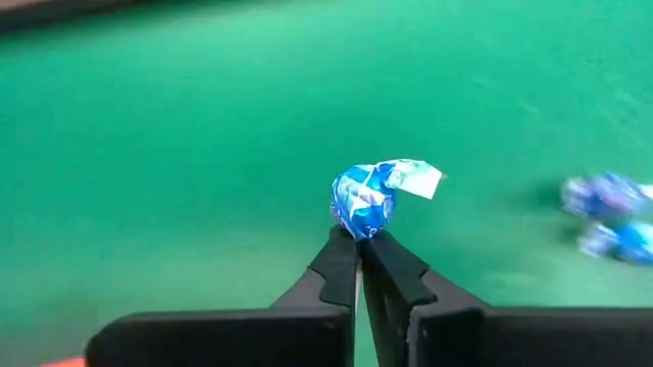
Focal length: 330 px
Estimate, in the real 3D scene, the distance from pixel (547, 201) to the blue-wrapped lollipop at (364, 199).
Roughly 12.6 centimeters.

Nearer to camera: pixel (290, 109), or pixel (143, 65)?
Pixel (290, 109).

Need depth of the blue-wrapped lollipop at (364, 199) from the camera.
Roughly 9.8 centimeters.

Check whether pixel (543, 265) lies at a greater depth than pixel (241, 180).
No.

